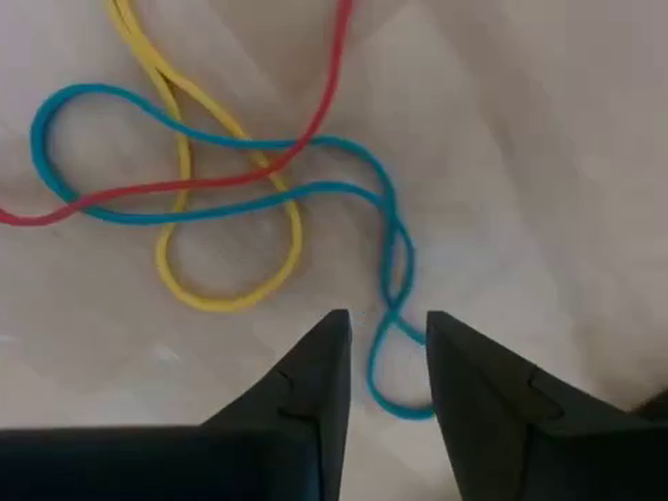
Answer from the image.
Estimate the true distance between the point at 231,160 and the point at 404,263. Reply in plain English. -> distance from the point at 231,160 to the point at 404,263 is roughly 4.8 centimeters
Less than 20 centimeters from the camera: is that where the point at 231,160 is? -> Yes.
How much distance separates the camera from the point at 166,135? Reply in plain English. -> The estimated depth of the point at 166,135 from the camera is 9.3 centimeters.
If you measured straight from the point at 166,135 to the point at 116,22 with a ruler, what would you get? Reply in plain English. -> The direct distance between the point at 166,135 and the point at 116,22 works out to 2.2 centimeters.
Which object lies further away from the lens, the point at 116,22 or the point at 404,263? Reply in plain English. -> As for the point at 116,22 and the point at 404,263, the farther away is the point at 404,263.
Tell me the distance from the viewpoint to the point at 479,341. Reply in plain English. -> Along the camera's viewing axis, the point at 479,341 is 8.8 centimeters out.
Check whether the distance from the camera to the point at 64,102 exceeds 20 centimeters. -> No.
